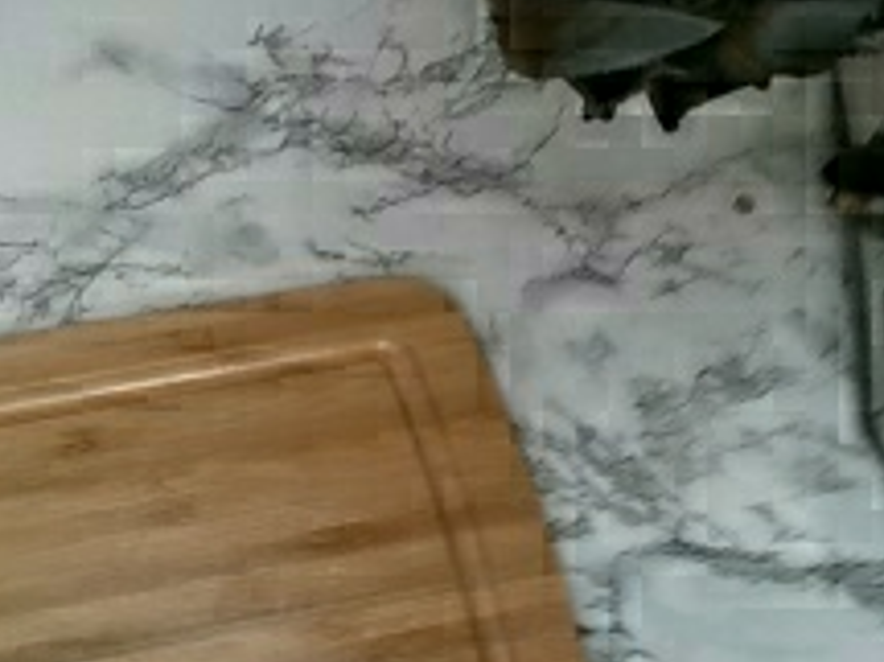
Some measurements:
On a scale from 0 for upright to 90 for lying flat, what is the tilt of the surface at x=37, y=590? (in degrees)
89°.
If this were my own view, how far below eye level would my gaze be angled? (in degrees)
74°.
